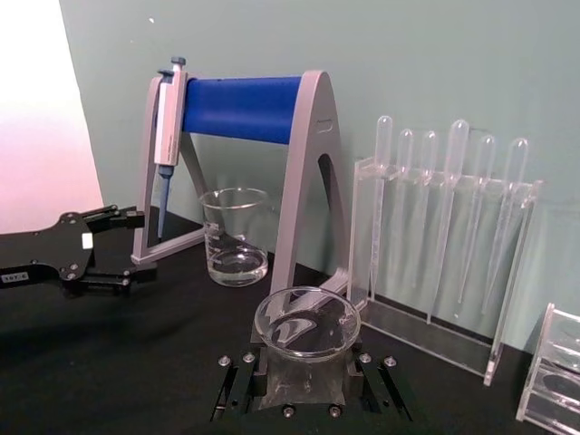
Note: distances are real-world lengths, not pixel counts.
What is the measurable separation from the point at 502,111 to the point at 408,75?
97 millimetres

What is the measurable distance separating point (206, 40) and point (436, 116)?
14.81 inches

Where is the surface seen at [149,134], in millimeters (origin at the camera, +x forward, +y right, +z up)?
(493, -191, 116)

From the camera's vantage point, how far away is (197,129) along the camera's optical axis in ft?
1.471

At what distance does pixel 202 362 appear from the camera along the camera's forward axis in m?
0.353

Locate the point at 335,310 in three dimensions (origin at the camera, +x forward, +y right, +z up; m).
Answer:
(0.158, 0.021, -0.041)

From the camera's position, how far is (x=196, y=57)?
22.57 inches

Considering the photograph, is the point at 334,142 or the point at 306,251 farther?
the point at 306,251

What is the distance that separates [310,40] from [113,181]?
0.705 m

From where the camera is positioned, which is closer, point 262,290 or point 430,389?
point 430,389

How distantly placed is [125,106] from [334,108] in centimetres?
58.8

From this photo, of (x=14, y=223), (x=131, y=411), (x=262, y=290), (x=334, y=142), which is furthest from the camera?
(x=14, y=223)

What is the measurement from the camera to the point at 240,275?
48.1cm

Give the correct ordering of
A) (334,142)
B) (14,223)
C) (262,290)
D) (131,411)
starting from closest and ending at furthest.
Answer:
(131,411) < (334,142) < (262,290) < (14,223)

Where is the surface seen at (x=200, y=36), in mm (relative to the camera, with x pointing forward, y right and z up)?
(553, -136, 283)

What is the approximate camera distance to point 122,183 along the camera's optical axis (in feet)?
2.932

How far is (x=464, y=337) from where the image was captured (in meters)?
0.372

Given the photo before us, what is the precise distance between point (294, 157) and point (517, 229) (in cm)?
22.2

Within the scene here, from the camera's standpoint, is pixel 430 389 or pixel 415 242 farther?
pixel 415 242

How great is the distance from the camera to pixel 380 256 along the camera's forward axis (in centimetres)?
43.6

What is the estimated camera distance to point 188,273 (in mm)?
520

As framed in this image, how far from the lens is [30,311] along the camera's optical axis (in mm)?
435

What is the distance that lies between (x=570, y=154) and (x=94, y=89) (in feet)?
3.026
